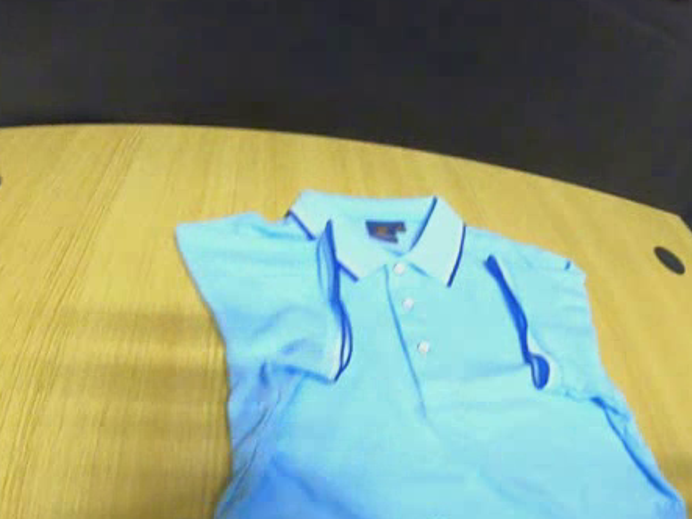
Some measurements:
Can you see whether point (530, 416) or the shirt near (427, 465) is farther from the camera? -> Point (530, 416) lies farther out.
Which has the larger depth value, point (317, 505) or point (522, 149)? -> My answer is point (522, 149).
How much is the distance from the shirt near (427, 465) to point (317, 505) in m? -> 0.080 m
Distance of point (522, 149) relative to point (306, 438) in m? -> That's roughly 0.535 m.
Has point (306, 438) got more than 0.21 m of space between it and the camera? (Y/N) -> Y
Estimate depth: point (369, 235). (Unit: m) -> I'd say 0.477 m.
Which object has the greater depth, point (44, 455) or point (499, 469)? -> Looks like point (499, 469).
